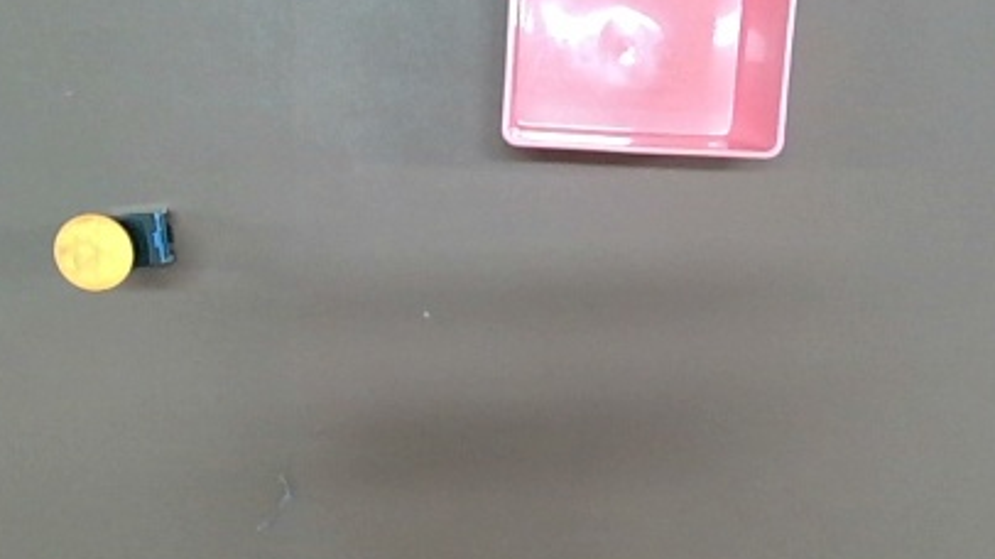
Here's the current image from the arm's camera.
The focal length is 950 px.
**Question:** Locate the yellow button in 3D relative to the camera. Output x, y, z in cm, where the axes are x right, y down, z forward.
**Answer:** -20.3, -2.7, 47.2

